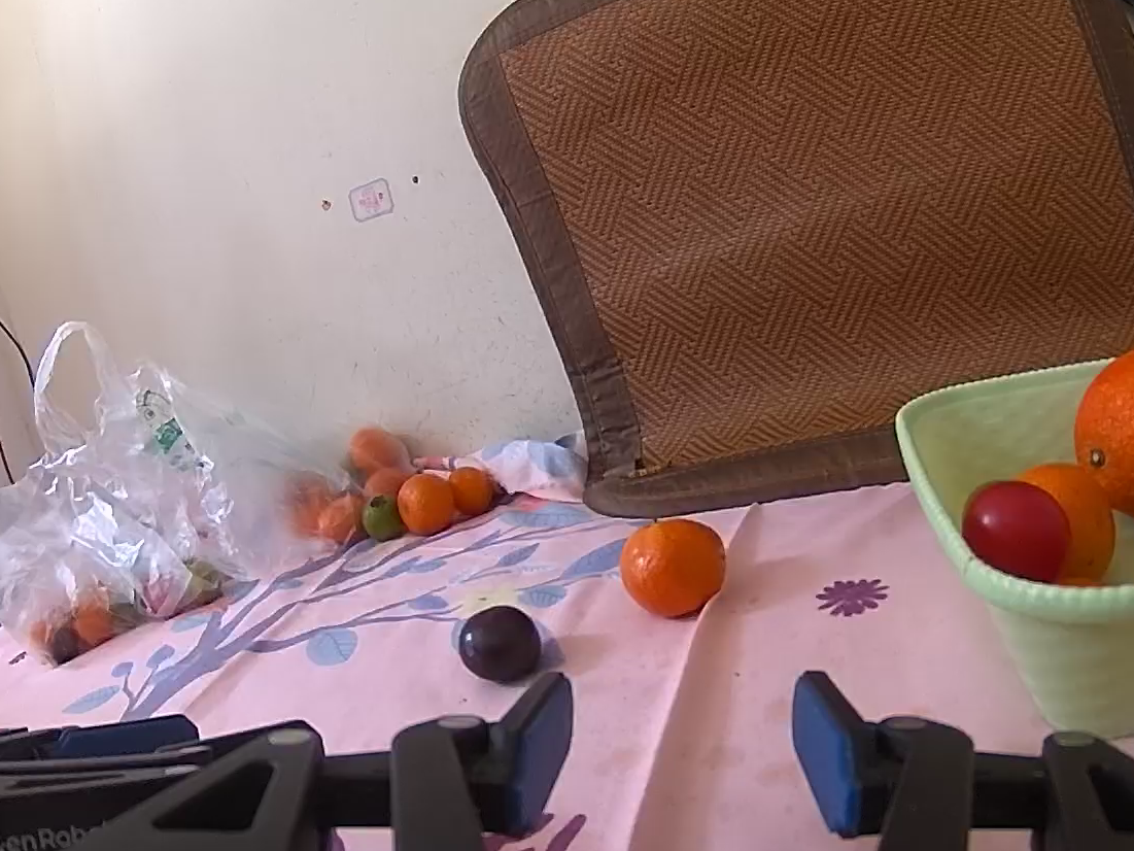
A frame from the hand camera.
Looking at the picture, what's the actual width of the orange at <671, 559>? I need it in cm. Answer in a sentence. My estimate is 3.8 centimeters.
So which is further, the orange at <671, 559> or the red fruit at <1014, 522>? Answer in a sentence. The orange is more distant.
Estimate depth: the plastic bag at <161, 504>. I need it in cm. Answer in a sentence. The depth is 45.6 centimeters.
